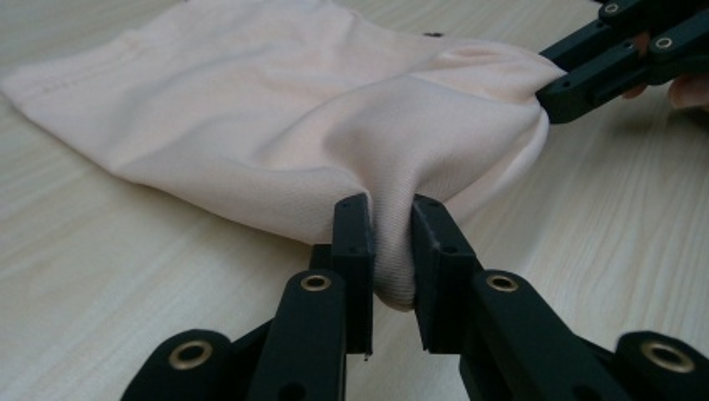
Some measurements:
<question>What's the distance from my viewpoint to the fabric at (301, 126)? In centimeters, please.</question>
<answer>About 15.1 centimeters</answer>
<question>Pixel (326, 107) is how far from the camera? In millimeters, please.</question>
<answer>About 155 millimeters</answer>
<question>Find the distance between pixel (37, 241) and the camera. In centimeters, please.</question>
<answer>About 14.9 centimeters</answer>
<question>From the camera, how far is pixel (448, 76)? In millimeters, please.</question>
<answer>About 168 millimeters</answer>
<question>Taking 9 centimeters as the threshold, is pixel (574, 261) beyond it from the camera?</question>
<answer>Yes</answer>
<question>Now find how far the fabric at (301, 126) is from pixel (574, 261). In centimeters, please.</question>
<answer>About 13.4 centimeters</answer>
